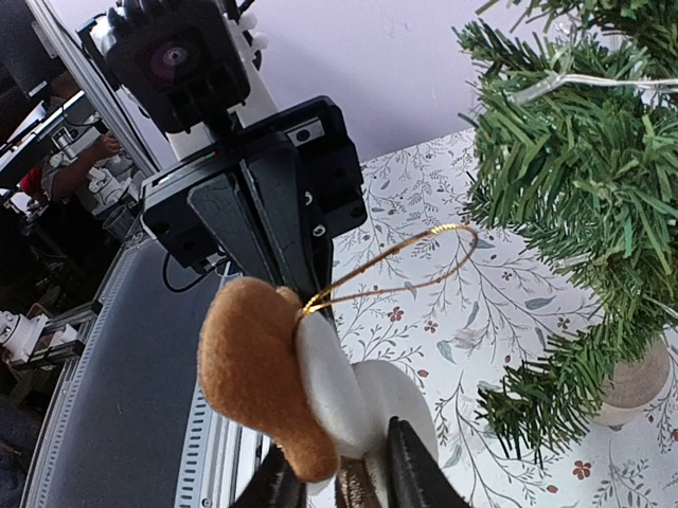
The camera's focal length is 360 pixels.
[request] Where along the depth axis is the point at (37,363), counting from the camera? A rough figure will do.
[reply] 26 inches.
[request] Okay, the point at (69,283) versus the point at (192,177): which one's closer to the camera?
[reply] The point at (192,177).
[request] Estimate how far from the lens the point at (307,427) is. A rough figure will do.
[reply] 3 inches.
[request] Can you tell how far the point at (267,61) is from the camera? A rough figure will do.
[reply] 23 inches.
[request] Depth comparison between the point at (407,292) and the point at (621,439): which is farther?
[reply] The point at (407,292).
